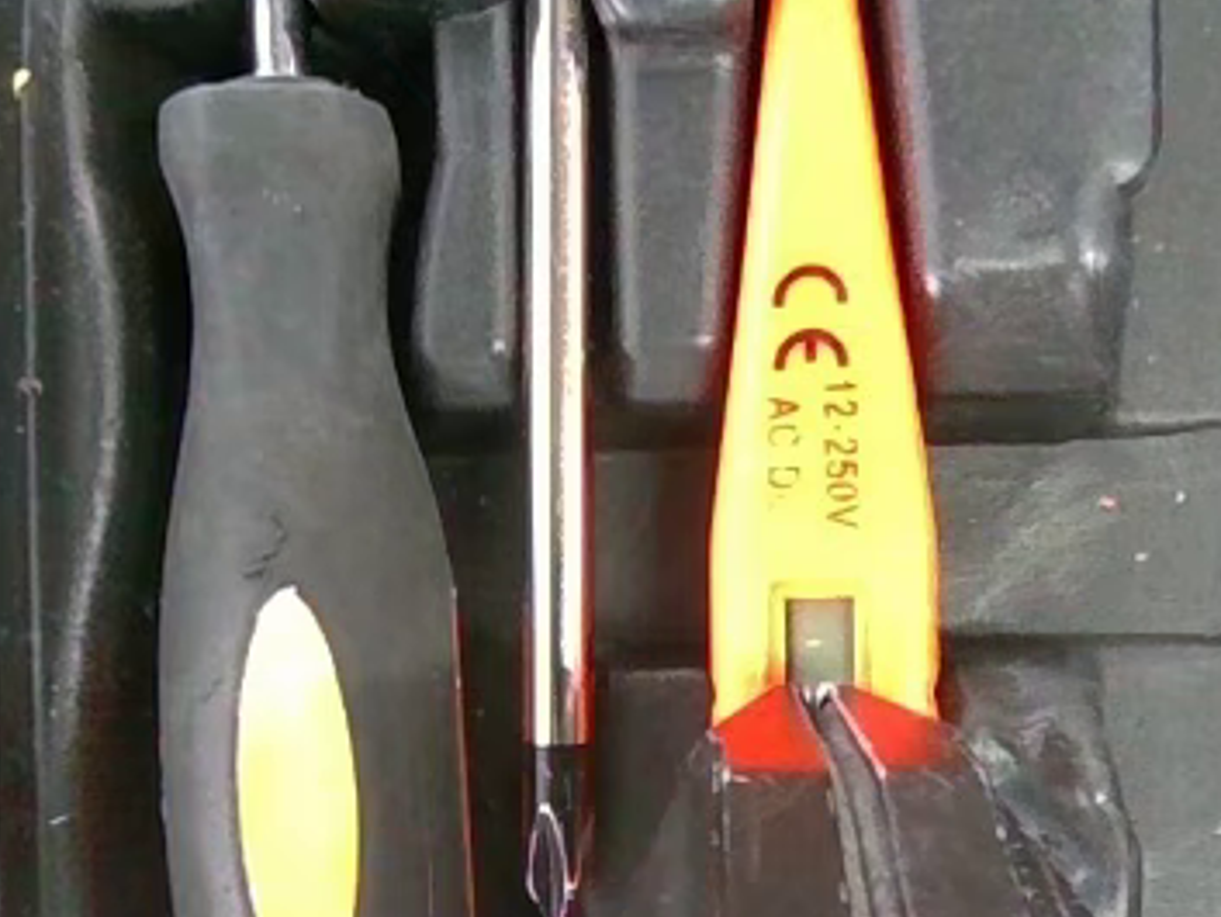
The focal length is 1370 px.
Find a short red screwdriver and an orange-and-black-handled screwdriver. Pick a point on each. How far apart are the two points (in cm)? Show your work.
Short red screwdriver: at (811, 351), depth: about 10.6 cm
Orange-and-black-handled screwdriver: at (309, 769), depth: about 10.2 cm
Difference in the image plane: about 5.0 cm
Depth difference = 10.6 - 10.2 = 0.4 cm
Total distance = sqrt(difference in the image plane^2 + depth difference^2) = sqrt(5.0^2 + 0.4^2) = 5.0 cm
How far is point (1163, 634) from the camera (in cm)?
12.3
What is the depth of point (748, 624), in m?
0.107
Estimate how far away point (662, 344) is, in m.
0.111
